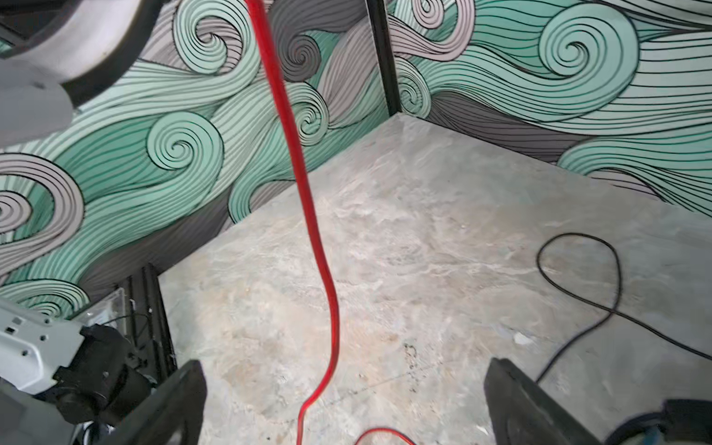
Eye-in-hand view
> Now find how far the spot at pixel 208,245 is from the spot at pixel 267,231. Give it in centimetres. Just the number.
14.2
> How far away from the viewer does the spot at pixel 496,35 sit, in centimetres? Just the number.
56.5
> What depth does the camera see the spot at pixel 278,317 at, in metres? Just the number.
0.526
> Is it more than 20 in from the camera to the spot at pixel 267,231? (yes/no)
yes
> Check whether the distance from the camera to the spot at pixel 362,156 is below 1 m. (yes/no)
yes
